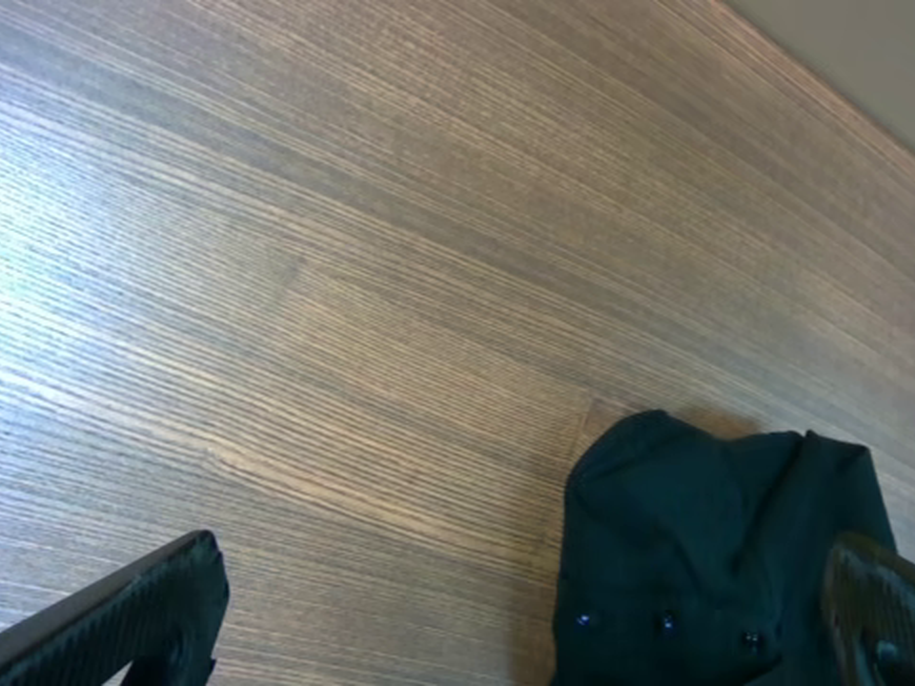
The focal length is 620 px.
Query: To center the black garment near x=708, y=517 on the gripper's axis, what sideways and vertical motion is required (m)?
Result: Right by 0.09 metres, then down by 0.14 metres.
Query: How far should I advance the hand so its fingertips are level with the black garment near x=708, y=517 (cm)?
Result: ~16 centimetres.
